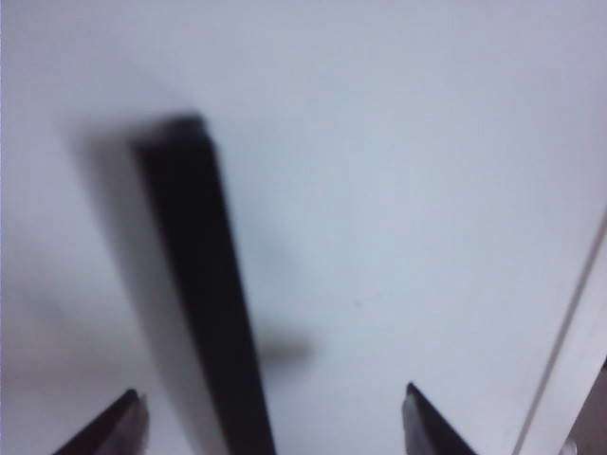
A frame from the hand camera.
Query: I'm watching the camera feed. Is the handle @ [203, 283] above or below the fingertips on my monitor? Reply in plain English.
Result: The handle @ [203, 283] appears above the fingertips in the image.
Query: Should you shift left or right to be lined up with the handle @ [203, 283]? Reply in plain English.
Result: Left, I think.
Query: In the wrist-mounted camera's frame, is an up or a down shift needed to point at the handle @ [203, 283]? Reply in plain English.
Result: Shift up, then it points at the handle @ [203, 283].
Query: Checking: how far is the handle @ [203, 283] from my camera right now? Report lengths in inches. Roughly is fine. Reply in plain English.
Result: The handle @ [203, 283] sits about 4 inches away.
